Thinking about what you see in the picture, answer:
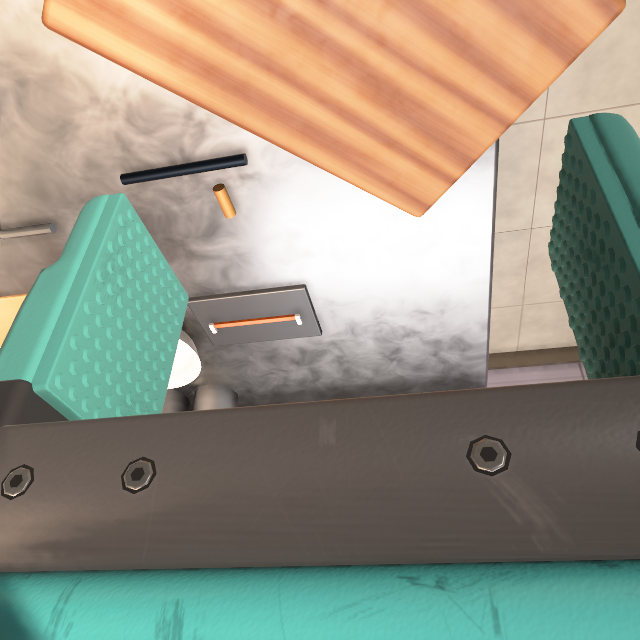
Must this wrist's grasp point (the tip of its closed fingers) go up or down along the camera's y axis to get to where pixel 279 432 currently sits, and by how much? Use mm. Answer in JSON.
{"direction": "down", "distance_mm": 37}

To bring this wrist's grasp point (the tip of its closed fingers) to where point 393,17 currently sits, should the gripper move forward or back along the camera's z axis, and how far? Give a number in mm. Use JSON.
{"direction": "forward", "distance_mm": 434}

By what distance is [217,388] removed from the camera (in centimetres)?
119.7

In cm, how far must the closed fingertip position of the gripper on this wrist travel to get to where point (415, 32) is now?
53.5

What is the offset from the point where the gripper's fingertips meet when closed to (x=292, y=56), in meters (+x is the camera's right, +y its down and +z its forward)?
(-0.036, -0.268, 0.470)

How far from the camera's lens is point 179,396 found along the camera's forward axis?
122.8cm

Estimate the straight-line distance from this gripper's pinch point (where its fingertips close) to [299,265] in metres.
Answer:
0.767

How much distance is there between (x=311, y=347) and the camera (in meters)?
1.076

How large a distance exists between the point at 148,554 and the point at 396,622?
0.029 metres

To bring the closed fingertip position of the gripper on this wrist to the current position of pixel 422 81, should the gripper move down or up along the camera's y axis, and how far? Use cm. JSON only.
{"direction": "up", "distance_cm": 24.8}

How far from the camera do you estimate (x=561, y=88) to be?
157.0 centimetres

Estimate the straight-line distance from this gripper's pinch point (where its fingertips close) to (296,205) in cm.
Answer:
68.1

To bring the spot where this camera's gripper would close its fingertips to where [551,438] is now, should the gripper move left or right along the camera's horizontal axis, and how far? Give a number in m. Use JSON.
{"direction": "right", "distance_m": 0.020}

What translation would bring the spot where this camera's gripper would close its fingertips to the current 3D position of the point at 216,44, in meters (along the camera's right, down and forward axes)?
(-0.119, -0.277, 0.462)

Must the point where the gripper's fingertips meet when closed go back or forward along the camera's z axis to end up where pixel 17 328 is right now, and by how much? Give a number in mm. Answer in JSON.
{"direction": "back", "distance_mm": 28}

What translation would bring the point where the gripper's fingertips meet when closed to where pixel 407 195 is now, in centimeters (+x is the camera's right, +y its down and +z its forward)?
(11.4, -14.8, 61.5)

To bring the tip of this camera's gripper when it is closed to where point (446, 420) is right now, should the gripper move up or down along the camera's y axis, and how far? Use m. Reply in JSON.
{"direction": "down", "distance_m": 0.035}

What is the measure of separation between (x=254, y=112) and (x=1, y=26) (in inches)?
11.48

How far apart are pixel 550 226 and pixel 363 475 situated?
212.4cm

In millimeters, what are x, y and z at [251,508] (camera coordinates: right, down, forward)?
(-8, 22, 63)
